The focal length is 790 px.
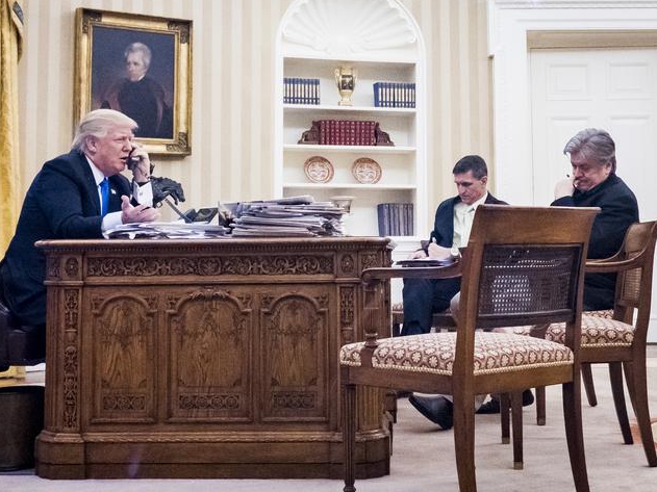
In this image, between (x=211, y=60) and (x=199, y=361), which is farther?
(x=211, y=60)

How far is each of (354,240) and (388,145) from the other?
3.50m

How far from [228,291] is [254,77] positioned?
11.2 ft

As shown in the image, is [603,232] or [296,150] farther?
[296,150]

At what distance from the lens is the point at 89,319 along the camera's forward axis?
8.47 feet

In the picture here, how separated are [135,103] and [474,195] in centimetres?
247

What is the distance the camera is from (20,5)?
505cm

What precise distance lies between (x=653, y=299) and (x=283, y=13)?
3623 millimetres

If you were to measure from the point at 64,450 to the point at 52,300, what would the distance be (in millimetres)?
485

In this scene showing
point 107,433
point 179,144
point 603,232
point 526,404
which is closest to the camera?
point 107,433

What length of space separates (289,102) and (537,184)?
6.72 feet

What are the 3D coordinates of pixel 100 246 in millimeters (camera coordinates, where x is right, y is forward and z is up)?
(-736, 2562, 0)

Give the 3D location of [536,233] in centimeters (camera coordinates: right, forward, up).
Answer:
(53, 201, 3)

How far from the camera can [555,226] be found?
2049 mm

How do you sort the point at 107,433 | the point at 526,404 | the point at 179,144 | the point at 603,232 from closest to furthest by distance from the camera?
the point at 107,433
the point at 603,232
the point at 526,404
the point at 179,144

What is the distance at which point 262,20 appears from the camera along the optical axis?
18.9 ft

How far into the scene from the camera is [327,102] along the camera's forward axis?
603 cm

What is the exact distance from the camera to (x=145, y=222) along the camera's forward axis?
2.77 m

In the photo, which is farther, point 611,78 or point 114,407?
point 611,78

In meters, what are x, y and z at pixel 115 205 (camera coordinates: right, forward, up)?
(-0.85, 3.14, 0.16)

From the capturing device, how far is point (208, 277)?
8.49ft

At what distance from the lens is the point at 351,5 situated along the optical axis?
601 cm

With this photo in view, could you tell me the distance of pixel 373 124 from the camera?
591 cm
